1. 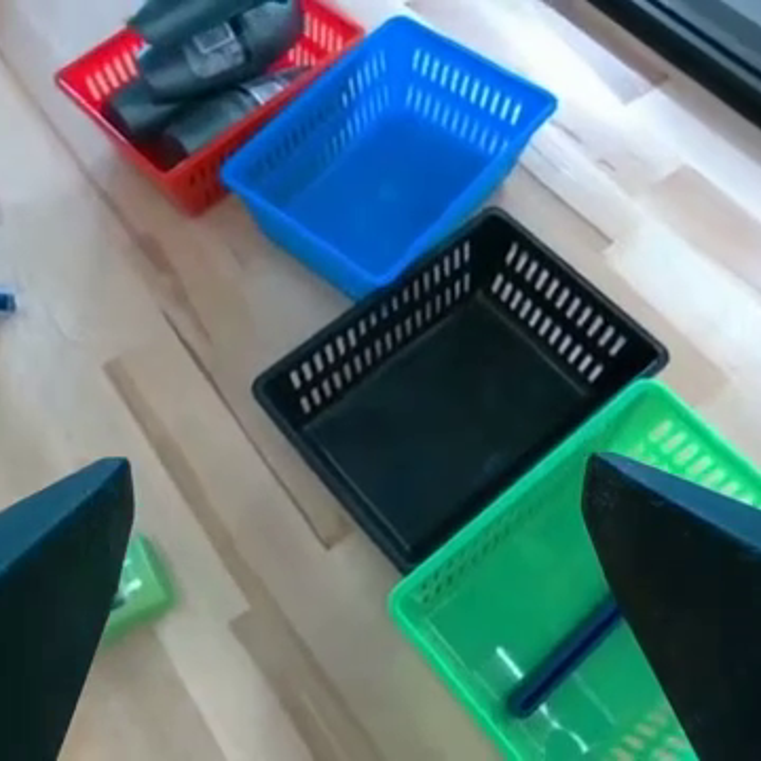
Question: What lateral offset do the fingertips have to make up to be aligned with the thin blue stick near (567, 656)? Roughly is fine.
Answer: The left-right offset of the thin blue stick near (567, 656) with respect to the end effector is 102 mm right.

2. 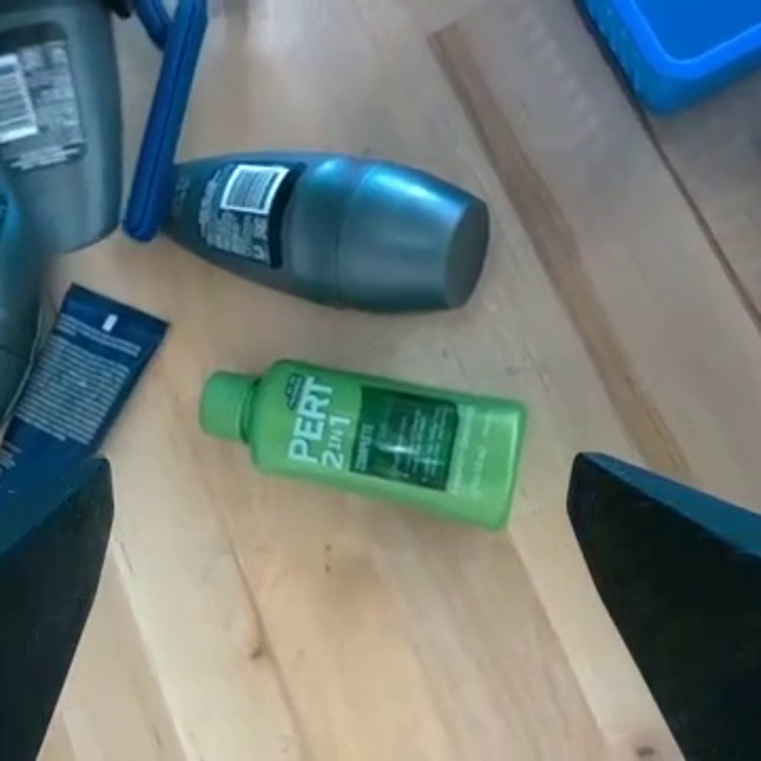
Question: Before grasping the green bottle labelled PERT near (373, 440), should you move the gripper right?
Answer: yes

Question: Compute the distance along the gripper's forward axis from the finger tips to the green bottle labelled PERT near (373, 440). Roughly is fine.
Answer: Projected onto the approach axis, the distance from the fingertips to the green bottle labelled PERT near (373, 440) comes to 85 mm.

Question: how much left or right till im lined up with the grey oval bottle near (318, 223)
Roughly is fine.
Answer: The off-center distance of the grey oval bottle near (318, 223) from the gripper centerline is 4 mm left.

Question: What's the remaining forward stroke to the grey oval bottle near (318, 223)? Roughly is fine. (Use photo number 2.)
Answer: Looking down the gripper's axis, the fingertips are behind the grey oval bottle near (318, 223) by 102 mm.

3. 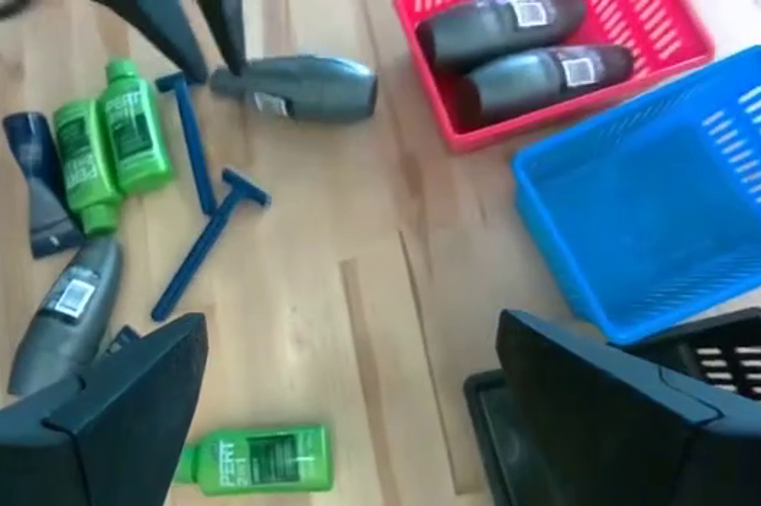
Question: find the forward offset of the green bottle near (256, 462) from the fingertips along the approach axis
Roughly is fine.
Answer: For the fingertips to be even with the green bottle near (256, 462), the arm must advance 119 mm.

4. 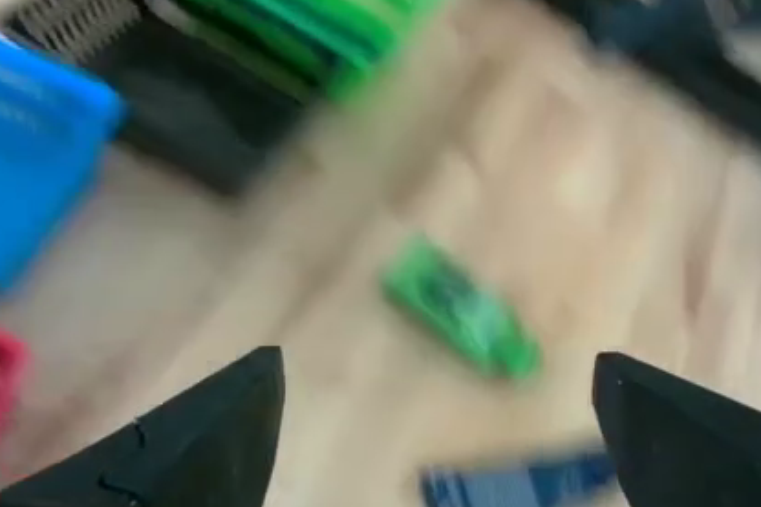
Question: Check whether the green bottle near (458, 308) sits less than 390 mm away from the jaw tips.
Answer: yes

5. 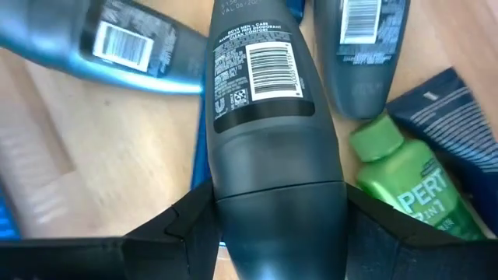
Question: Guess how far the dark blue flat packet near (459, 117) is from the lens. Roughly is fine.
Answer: The distance from the camera to the dark blue flat packet near (459, 117) comes out to 122 mm.

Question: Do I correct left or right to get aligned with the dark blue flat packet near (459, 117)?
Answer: To center on the dark blue flat packet near (459, 117), the arm must translate right.

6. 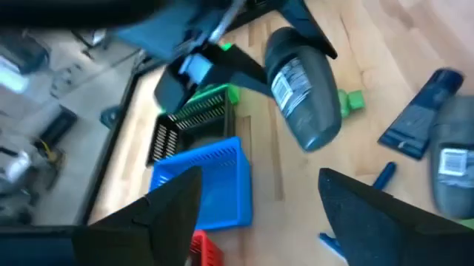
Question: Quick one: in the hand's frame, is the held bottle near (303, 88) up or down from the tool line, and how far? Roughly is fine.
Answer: In the wrist view, the vertical jog that puts the tool tip in line with the held bottle near (303, 88) is 31 mm up.

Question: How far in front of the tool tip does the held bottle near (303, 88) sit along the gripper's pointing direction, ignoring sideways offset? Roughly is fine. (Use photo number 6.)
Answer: The approach-axis offset between the TCP and the held bottle near (303, 88) is 62 mm.

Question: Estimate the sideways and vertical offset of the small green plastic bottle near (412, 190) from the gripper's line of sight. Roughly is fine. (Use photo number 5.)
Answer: Aligning the claw with the small green plastic bottle near (412, 190) in the gripper's own frame takes 64 mm right and 5 mm down.

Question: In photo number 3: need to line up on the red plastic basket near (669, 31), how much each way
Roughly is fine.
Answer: To point right at the red plastic basket near (669, 31), I need to shift 205 mm right and 86 mm up.

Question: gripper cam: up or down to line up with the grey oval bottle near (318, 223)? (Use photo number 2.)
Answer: Seen from the hand camera, aiming at the grey oval bottle near (318, 223) calls for a shift up.

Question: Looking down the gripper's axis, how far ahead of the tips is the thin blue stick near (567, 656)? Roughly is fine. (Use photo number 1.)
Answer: The gripper's remaining advance to be level with the thin blue stick near (567, 656) is 143 mm.

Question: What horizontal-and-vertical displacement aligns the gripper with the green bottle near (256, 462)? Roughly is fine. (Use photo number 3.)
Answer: Lining up the fingers on the green bottle near (256, 462) means moving them 47 mm left and 151 mm down.

